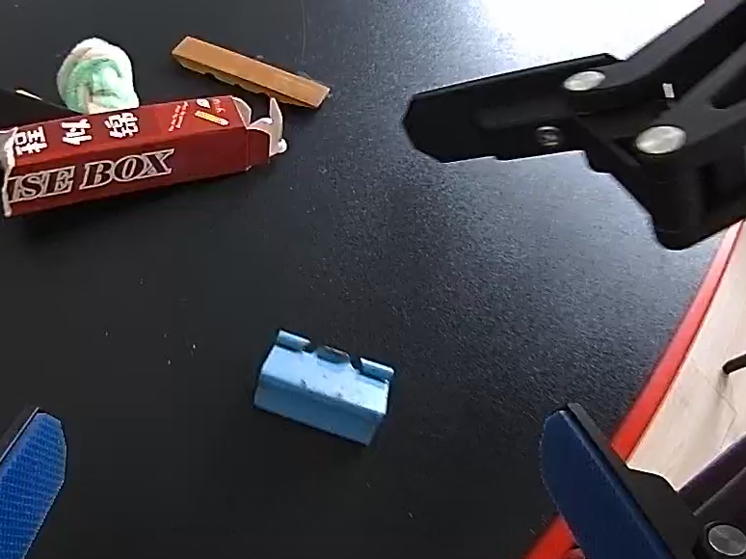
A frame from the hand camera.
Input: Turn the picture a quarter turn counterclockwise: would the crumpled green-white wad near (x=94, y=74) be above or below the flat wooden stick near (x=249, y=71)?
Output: Below
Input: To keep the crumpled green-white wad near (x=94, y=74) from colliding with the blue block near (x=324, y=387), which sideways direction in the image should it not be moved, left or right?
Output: Right
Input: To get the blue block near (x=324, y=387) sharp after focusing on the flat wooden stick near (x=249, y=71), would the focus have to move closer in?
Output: Yes
